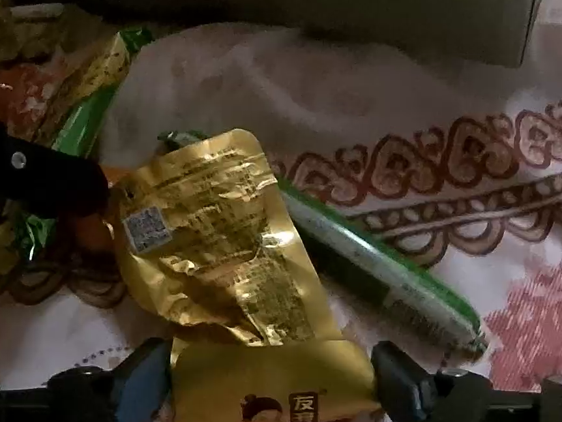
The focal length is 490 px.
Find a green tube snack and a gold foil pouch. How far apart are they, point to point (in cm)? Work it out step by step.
Green tube snack: at (386, 279), depth ~ 16.0 cm
Gold foil pouch: at (212, 256), depth ~ 13.4 cm
Offset in the image plane ~ 5.6 cm
Depth offset = 16.0 - 13.4 = 2.6 cm
Distance = sqrt(offset in the image plane**2 + depth offset**2) = sqrt(5.6**2 + 2.6**2) = 6.2 cm
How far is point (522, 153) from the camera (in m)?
0.179
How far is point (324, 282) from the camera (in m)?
0.170
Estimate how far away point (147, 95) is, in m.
0.206
